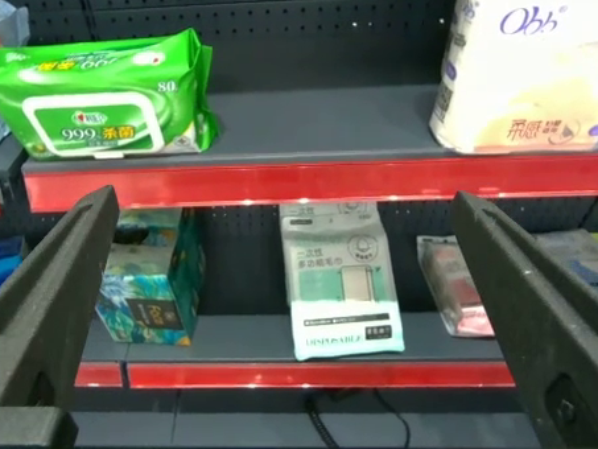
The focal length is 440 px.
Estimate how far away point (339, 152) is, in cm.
41.8
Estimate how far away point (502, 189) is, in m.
0.424
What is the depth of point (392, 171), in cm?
41.7
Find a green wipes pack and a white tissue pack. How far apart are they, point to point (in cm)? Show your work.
Green wipes pack: at (97, 91), depth ~ 36.6 cm
White tissue pack: at (539, 66), depth ~ 35.6 cm
Gap across the image ~ 36.4 cm
Depth gap = 36.6 - 35.6 = 1.0 cm
Distance = sqrt(gap across the image**2 + depth gap**2) = sqrt(36.4**2 + 1.0**2) = 36.4 cm
